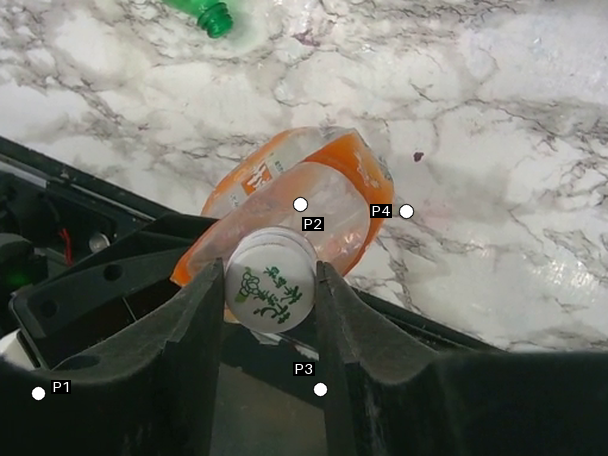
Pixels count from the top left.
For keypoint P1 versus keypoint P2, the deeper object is keypoint P2.
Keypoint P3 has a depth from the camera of 50.1 cm.
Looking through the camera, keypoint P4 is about 42.8 cm away.
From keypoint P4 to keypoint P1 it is 40.5 cm.
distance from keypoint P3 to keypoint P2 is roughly 35.5 cm
